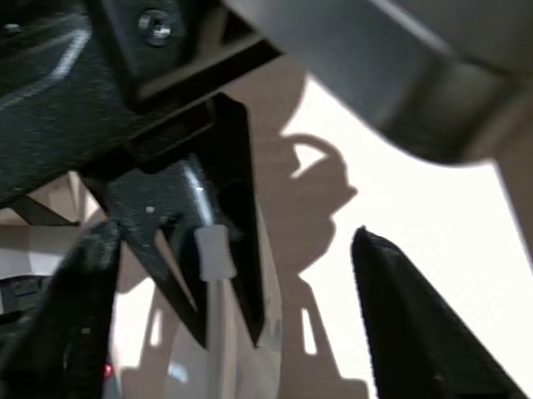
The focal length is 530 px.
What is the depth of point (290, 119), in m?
0.275
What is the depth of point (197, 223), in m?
0.134
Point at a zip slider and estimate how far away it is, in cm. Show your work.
Pixel: (215, 254)
Endpoints: (210, 225), (219, 280)
Span in the image = √((219 − 210)² + (280 − 225)²) = 56 px
Physical span ≈ 1.4 cm
Distance = focal length × physical span ÷ span in the image = 530 × 1.4 ÷ 56 = 13.2 cm
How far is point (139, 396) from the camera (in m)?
0.261
